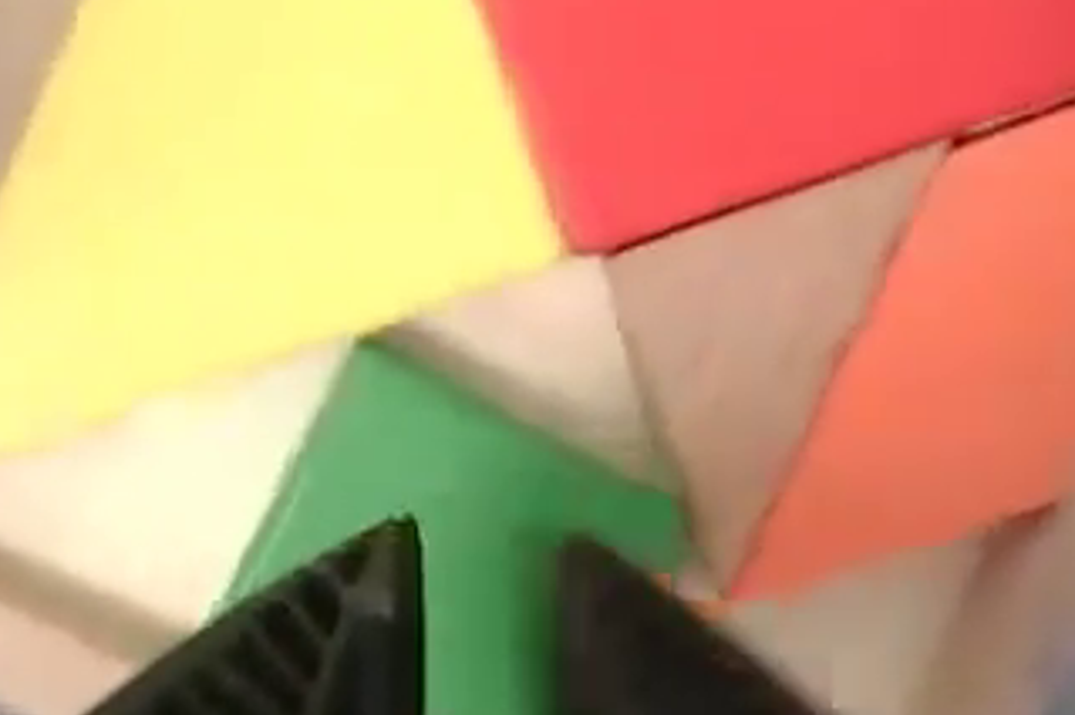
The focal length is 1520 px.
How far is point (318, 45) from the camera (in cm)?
13.7
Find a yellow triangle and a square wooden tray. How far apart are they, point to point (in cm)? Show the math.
Yellow triangle: pixel (274, 160), depth ≈ 13.8 cm
Square wooden tray: pixel (938, 682), depth ≈ 15.3 cm
Offset in the image plane ≈ 8.2 cm
Depth offset = 15.3 - 13.8 = 1.5 cm
Distance = √(offset in the image plane² + depth offset²) = √(8.2² + 1.5²) = 8.3 cm
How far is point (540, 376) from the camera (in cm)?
14.9
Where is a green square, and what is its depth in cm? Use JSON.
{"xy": [399, 446], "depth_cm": 14.0}
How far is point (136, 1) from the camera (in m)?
0.136
